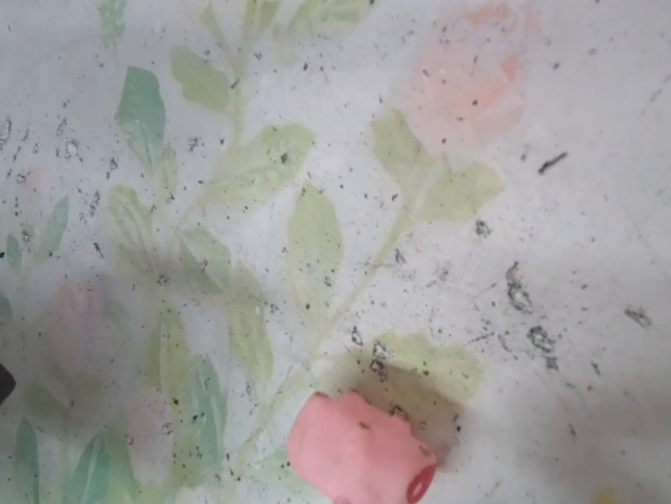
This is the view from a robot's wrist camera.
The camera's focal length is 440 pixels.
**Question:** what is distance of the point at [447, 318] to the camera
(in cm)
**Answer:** 13.5 cm

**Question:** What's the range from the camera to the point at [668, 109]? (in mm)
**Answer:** 108 mm

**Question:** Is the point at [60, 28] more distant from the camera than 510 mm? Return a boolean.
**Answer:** false

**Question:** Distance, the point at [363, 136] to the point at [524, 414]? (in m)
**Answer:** 0.105 m

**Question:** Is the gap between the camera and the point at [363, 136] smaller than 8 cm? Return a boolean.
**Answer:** false

